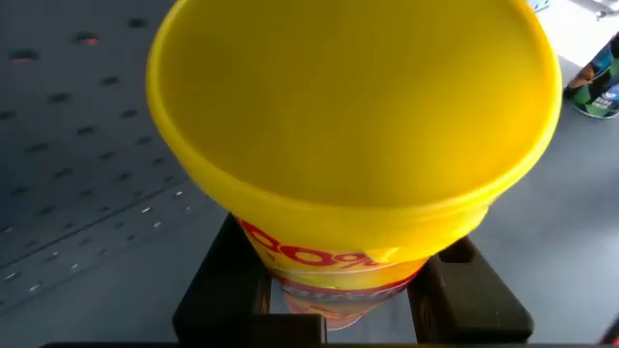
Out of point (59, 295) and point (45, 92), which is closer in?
point (45, 92)

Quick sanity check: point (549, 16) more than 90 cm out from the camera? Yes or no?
no

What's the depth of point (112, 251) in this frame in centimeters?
26.7 cm

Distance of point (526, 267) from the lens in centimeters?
26.6 cm

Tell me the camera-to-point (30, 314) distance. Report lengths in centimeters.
24.5 cm

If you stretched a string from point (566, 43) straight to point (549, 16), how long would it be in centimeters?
4.2 cm

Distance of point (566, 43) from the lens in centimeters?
42.4 cm

